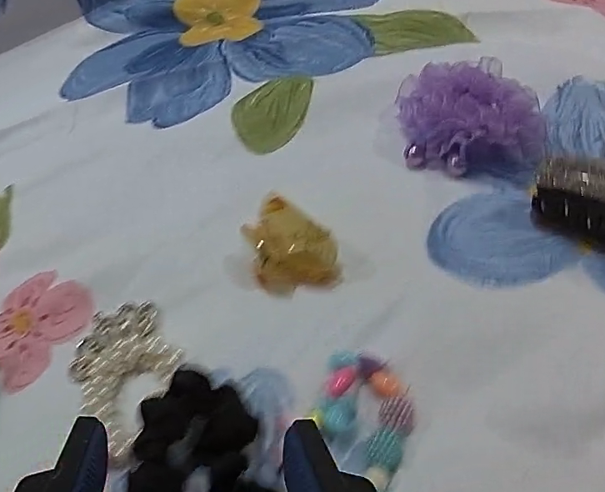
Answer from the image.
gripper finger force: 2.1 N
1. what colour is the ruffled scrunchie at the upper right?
light purple
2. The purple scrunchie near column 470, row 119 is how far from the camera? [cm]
Looks like 24.1 cm.
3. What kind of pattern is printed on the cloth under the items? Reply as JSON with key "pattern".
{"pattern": "floral"}
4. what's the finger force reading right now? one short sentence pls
The finger force reads 2.1 N.
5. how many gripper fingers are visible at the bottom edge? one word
Two
